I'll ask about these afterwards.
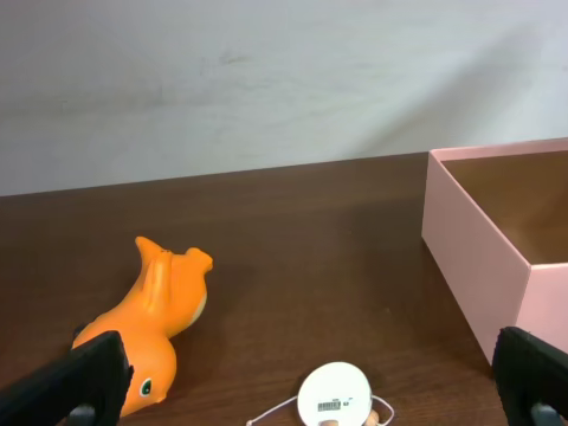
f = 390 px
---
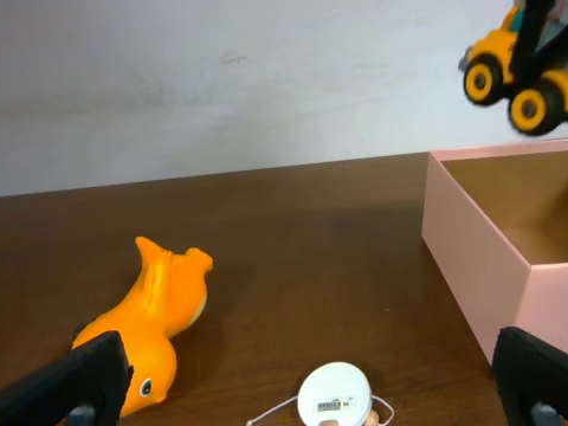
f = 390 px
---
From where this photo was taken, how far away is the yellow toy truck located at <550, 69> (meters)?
Its depth is about 0.202 metres.
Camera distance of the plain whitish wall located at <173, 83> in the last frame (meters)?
The depth is 0.562 metres.
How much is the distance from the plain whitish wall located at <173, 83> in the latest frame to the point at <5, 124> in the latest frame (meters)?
I'd say 0.251 metres.
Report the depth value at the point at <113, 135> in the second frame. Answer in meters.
That's 0.595 metres.
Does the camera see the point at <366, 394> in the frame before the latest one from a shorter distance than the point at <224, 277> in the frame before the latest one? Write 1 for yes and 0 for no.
1
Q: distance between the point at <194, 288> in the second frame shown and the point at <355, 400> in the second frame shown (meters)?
About 0.152 metres apart.
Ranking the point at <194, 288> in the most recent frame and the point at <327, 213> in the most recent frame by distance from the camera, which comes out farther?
It's the point at <327, 213> in the most recent frame.
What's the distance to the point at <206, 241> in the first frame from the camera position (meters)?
0.459 metres.
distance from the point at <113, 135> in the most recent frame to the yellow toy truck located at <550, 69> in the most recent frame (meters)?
They're about 0.564 metres apart.
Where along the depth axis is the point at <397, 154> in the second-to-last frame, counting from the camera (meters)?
I'd estimate 0.623 metres.
